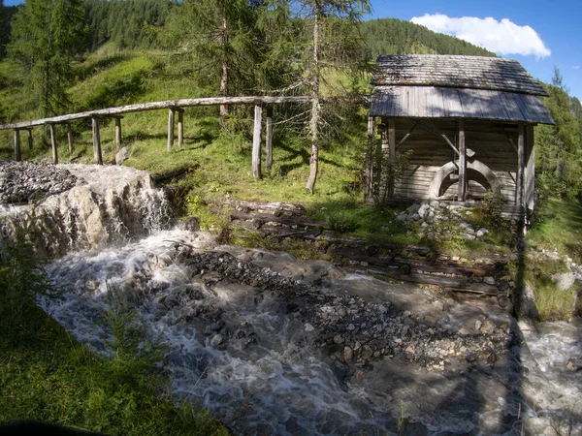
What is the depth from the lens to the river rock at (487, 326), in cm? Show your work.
Edge pixels: (478, 326), (495, 326)
Physical size across the line of sight ≈ 33.7 cm
Apparent size = 495 - 478 = 17 px
Focal length ≈ 390 px
Distance = focal length · physical size / apparent size = 390 · 33.7 / 17 = 773.1 cm
